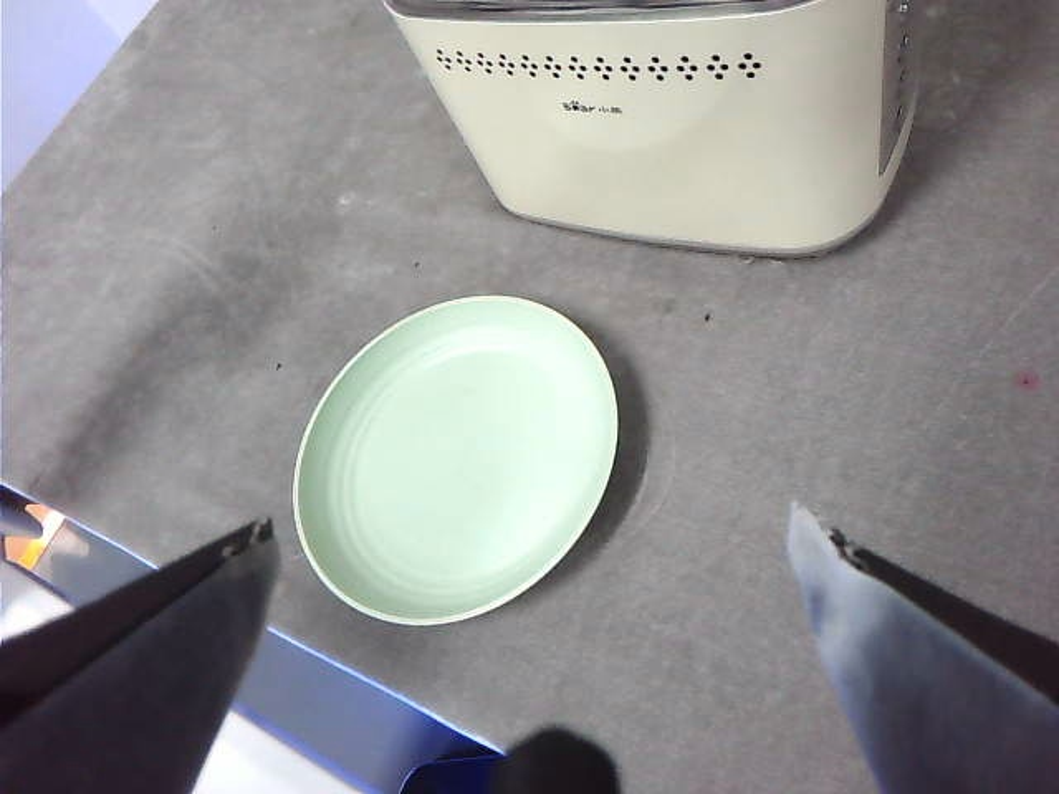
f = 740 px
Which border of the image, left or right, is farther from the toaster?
left

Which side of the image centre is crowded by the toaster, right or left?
right

